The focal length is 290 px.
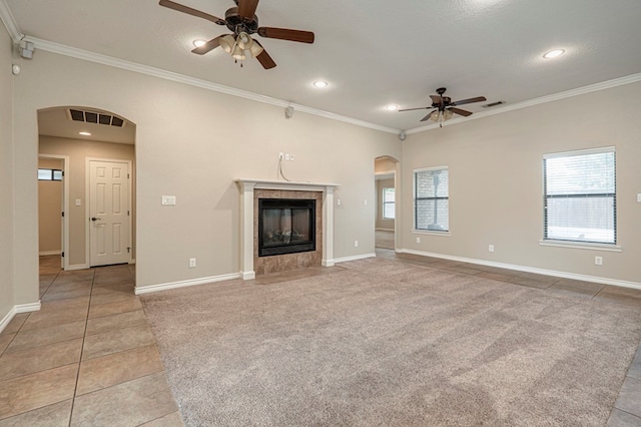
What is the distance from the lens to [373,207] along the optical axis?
21.6 ft

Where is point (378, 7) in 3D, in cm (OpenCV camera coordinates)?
(54, -193, 272)

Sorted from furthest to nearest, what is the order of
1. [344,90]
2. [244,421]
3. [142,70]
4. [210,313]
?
1. [344,90]
2. [142,70]
3. [210,313]
4. [244,421]

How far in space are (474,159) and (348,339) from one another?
16.3ft

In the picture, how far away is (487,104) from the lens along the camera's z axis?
5.30 m

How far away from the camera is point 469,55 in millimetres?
3566

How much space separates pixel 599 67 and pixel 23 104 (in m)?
7.02

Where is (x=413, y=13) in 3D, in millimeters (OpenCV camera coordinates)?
(893, -1927, 2799)

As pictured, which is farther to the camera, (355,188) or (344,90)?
(355,188)

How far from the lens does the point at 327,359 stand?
7.29ft

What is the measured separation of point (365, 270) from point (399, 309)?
2.00 m

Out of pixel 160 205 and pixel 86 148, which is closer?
pixel 160 205

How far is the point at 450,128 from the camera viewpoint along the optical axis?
20.8 feet

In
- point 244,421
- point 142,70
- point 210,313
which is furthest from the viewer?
point 142,70

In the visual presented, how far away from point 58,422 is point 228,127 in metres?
3.92

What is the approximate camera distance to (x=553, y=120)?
4887 millimetres

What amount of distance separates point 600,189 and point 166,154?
650 cm

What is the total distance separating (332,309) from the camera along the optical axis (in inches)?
130

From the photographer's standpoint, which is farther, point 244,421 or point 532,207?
point 532,207

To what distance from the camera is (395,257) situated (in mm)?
6641

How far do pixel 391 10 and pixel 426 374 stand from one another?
10.3ft

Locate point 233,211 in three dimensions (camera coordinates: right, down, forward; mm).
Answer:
(-1384, -24, 4637)

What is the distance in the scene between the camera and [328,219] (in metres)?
5.66
